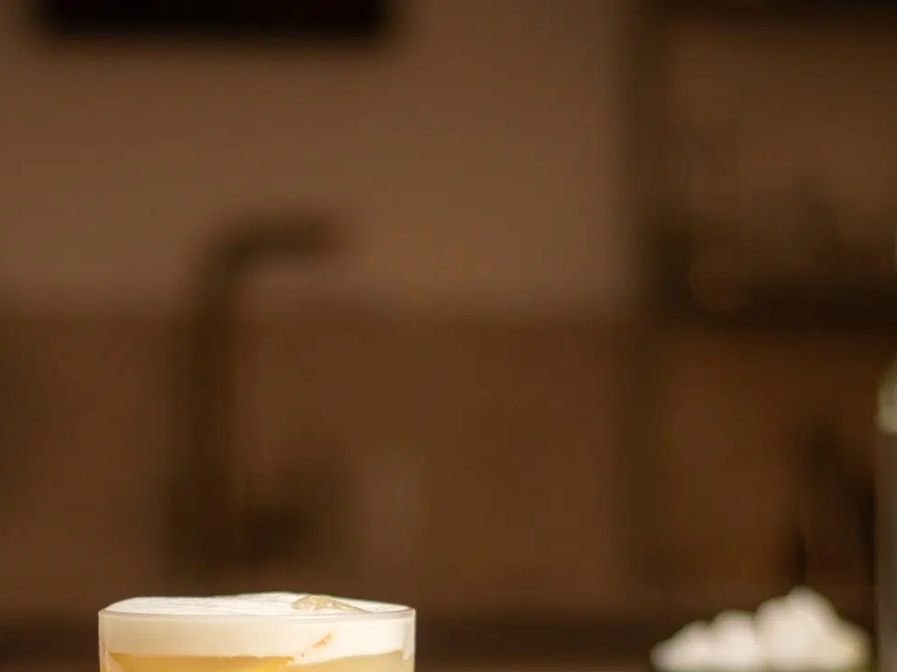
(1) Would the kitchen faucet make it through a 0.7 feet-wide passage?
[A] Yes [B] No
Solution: [A]
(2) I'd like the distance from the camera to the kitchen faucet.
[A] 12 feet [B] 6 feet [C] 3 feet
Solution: [A]
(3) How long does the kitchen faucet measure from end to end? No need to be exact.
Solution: 1 foot
